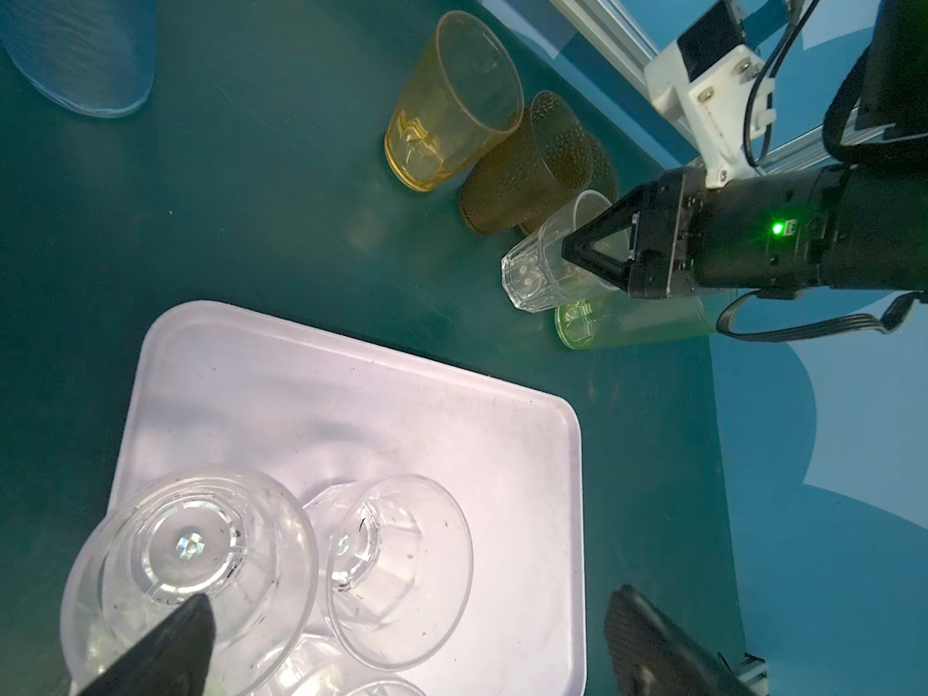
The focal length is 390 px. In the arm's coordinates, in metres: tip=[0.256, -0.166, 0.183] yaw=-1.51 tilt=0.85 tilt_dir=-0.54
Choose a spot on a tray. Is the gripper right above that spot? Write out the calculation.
Tray: at (287, 399)
Spot straight below the gripper: (293, 548)
Gap right in the image ≈ 0.016 m
Gap up in the image ≈ 0.071 m
Image right, in the arm's axes = (cos(yaw), sin(yaw)) = (cos(-1.51), sin(-1.51)) = (0.061, -0.998)
Image up, in the arm's axes = (-sin(yaw), cos(yaw)) = (0.998, 0.061)
Move = gap right * image right + gap up * image up = 0.016 * (0.061, -0.998) + 0.071 * (0.998, 0.061) = (0.072, -0.012) m
New position = tip + move = (0.256, -0.166) + (0.072, -0.012) = (0.328, -0.178) m
Length of the move = sqrt(0.072^2 + (-0.012)^2) = 0.073 m
Lined up (within 0.02 m)? 0.073 >= 0.02, so no
